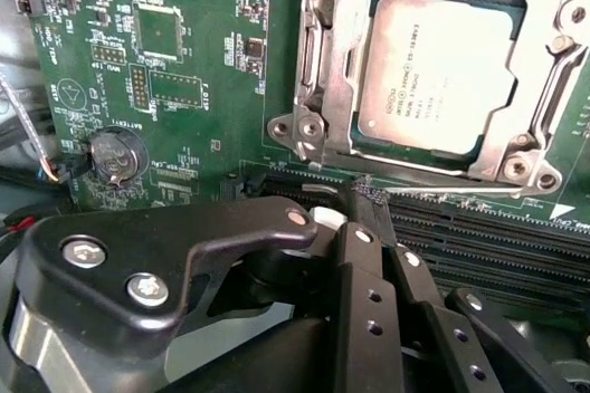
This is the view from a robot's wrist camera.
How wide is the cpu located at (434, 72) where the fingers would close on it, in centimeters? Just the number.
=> 4.4
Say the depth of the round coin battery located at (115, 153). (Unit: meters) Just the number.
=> 0.174
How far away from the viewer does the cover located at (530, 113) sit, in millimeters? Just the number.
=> 134
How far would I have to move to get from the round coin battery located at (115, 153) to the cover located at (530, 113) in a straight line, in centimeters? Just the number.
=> 15.1
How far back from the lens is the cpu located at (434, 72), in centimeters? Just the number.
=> 13.1
